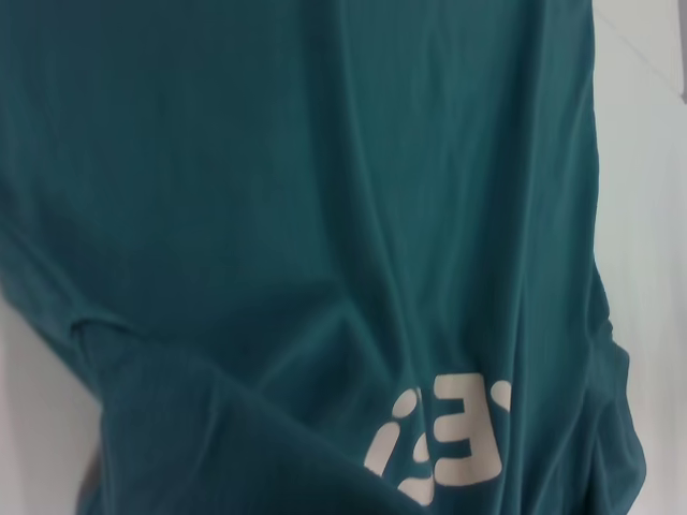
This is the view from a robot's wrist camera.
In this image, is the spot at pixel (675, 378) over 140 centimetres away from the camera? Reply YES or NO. NO
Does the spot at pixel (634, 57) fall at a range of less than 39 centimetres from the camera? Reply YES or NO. NO
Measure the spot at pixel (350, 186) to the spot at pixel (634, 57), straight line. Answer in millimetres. 492 millimetres
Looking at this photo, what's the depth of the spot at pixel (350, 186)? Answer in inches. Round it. 11 inches
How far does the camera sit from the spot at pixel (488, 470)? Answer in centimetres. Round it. 32 centimetres
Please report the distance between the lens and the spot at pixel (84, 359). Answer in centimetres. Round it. 19 centimetres
